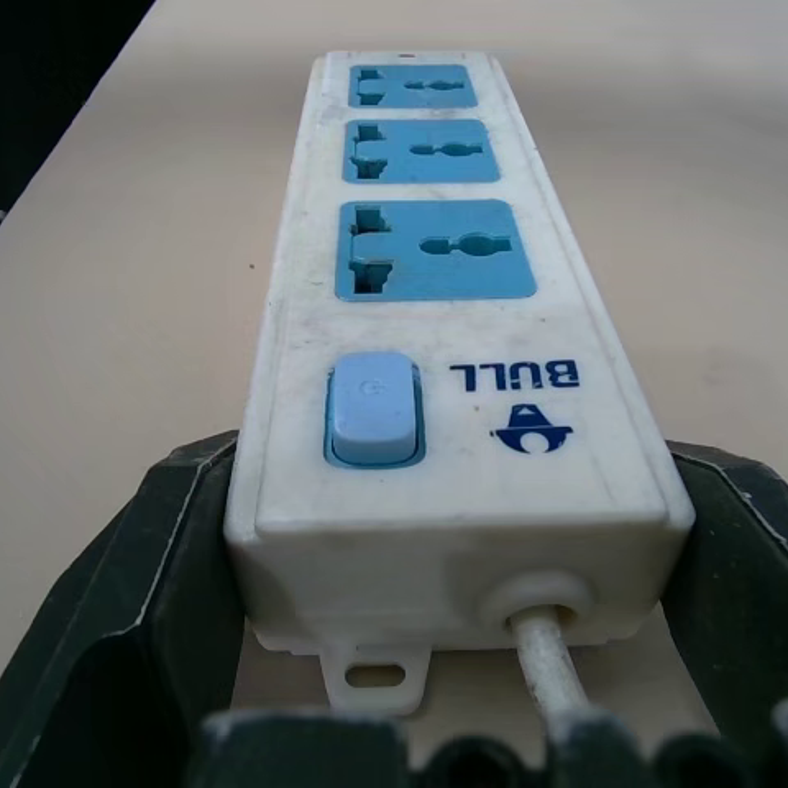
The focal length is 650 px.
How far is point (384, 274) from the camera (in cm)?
10.6
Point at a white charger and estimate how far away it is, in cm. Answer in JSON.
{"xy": [457, 480], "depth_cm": 7.4}
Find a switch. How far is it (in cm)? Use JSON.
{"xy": [373, 417], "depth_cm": 7.7}
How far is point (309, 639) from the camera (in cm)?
8.2
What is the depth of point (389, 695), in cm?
8.8
